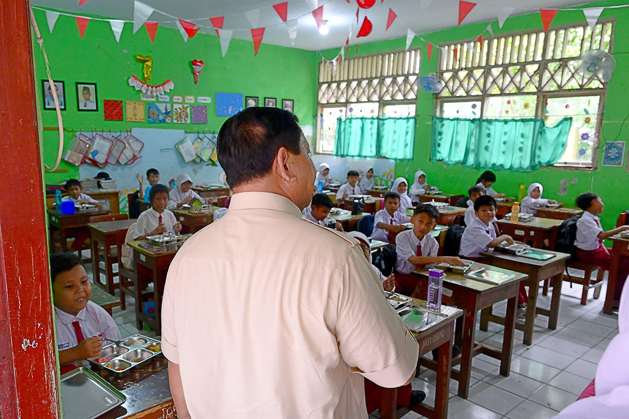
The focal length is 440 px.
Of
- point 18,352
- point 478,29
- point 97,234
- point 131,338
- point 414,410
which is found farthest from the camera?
point 478,29

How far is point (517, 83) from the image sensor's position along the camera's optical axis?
7.62 meters

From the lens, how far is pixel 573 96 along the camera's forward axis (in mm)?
7035

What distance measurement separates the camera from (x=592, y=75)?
6.67 metres

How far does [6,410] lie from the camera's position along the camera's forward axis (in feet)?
3.19

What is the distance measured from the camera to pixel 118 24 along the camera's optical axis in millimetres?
7574

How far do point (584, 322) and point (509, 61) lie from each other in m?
5.09

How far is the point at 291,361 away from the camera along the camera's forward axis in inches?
38.1

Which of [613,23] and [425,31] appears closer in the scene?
[613,23]

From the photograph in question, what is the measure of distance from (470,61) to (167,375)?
8209 millimetres

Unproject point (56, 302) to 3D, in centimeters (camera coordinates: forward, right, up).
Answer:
(210, -124, -45)

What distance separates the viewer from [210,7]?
7.40 meters

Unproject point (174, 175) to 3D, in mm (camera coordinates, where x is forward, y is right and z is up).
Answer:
(9070, -2906, 707)

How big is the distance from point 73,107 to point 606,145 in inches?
347

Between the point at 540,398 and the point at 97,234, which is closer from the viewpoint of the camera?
the point at 540,398

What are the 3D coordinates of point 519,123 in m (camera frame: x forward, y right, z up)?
(7.58, 3.56, 1.48)

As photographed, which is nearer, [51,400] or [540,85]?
[51,400]

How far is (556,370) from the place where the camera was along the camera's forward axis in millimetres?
3389

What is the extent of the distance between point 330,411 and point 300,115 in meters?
10.2

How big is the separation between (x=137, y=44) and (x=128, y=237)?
5.46 metres

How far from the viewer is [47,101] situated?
7.34 meters

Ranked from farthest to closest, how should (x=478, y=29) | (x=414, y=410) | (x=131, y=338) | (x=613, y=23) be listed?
1. (x=478, y=29)
2. (x=613, y=23)
3. (x=414, y=410)
4. (x=131, y=338)

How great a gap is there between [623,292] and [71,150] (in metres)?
8.53
